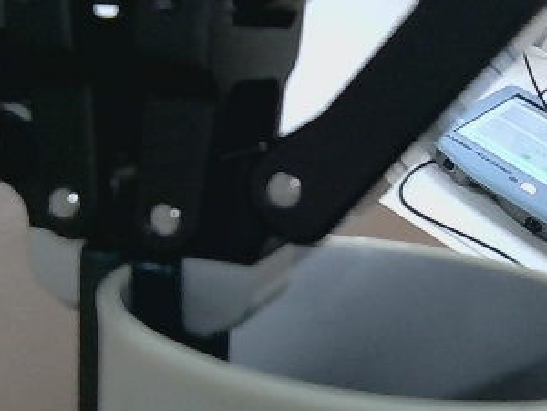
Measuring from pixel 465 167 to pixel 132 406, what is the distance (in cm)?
76.5

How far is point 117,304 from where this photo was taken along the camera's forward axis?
13.0 cm

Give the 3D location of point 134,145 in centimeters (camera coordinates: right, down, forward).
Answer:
(-2.2, -1.0, 13.6)

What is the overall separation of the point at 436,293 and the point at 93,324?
7.0 centimetres

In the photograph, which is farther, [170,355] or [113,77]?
[113,77]

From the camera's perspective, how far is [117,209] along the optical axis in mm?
138

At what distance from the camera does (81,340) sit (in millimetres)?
150

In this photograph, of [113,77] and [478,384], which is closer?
[113,77]

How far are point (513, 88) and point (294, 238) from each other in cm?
94.9

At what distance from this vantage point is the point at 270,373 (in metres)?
0.18

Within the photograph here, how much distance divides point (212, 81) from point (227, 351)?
4.8 centimetres

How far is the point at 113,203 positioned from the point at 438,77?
0.06m

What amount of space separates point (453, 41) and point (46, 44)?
0.202ft

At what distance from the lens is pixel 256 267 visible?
0.13m

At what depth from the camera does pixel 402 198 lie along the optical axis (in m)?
0.83

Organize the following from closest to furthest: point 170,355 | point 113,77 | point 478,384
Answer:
point 170,355 < point 113,77 < point 478,384

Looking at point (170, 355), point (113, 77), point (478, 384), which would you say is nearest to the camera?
point (170, 355)

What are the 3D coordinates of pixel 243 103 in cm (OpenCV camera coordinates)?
(-0.5, -1.6, 12.9)

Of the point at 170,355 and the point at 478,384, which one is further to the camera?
the point at 478,384

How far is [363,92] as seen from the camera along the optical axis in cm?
11.4

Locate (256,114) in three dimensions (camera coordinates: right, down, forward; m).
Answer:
(-0.003, -0.014, 0.132)

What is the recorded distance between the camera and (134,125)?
5.30 inches

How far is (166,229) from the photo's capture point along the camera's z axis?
132 mm
